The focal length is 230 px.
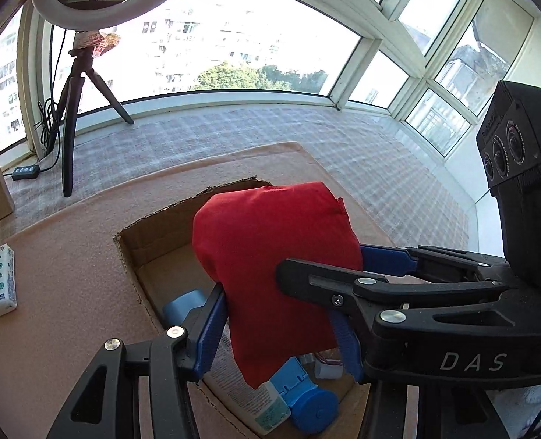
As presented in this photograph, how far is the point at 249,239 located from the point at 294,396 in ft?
0.518

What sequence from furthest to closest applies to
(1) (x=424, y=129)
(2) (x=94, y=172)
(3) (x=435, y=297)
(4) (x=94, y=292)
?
(1) (x=424, y=129) > (2) (x=94, y=172) > (4) (x=94, y=292) > (3) (x=435, y=297)

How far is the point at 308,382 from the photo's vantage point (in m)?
0.169

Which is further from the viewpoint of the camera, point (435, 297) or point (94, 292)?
point (94, 292)

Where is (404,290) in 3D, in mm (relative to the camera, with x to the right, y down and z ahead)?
(47, 25, 66)

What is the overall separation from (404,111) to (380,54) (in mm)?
616

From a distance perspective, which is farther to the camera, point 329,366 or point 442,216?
point 442,216

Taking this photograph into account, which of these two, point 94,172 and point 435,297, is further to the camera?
point 94,172

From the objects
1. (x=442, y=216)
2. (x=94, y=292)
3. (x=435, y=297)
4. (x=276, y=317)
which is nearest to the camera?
(x=435, y=297)

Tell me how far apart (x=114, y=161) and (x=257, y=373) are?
1.066 feet

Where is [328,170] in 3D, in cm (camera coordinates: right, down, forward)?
(11.5, -9.8, 43.4)

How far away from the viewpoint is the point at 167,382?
0.161 ft

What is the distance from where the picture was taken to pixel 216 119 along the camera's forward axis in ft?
1.372

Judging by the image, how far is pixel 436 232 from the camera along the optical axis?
18.43 inches

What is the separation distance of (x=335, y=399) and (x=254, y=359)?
0.427 ft

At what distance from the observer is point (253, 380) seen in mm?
112

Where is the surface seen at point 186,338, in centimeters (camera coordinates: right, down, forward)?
(-3.2, 4.4, 7.1)

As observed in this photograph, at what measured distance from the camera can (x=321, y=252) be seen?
11.3cm

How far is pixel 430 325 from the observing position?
4.6 cm

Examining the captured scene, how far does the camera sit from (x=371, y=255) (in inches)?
5.09

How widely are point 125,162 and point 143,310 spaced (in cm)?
21.6

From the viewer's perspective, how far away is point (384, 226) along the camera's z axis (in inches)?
15.27

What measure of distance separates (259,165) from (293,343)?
0.301 metres
